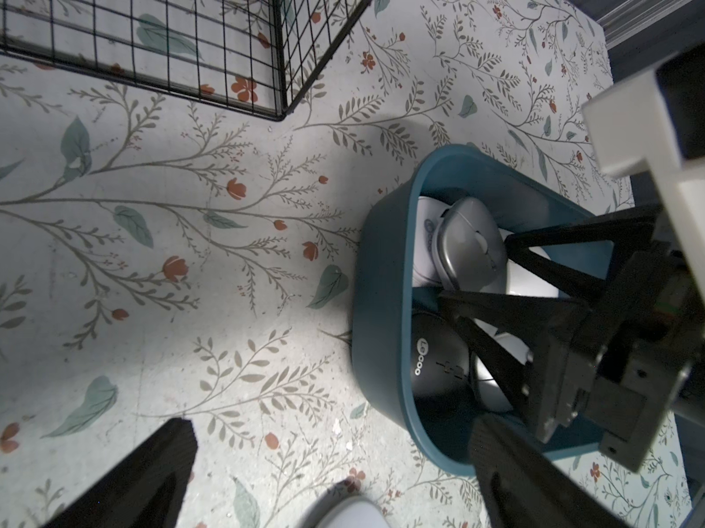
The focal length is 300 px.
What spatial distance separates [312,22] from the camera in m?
0.21

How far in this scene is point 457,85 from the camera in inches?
11.40

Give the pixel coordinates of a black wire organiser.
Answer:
(180, 45)

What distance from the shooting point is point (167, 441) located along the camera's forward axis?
0.08 metres

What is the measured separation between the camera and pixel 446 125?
27.4 centimetres

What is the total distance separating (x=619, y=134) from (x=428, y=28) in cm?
23.2

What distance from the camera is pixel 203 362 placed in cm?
14.6

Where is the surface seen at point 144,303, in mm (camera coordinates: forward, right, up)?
(135, -101, -18)

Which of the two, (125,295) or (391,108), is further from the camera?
(391,108)

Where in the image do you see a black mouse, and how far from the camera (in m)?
[442,364], 0.193 m

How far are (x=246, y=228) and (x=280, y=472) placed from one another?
129 millimetres

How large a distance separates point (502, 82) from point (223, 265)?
0.34 metres

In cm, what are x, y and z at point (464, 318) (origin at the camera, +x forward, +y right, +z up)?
(17.3, 6.2, -2.9)

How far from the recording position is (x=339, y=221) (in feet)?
0.66

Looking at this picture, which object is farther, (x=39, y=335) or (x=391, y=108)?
(x=391, y=108)

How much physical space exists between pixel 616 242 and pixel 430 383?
128mm

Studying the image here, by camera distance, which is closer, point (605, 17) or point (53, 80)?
point (53, 80)

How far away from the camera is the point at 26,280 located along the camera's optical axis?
113mm

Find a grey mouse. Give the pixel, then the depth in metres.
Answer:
[470, 237], 0.204 metres

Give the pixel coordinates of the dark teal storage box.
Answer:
(383, 320)

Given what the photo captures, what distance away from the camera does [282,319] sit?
0.17 m
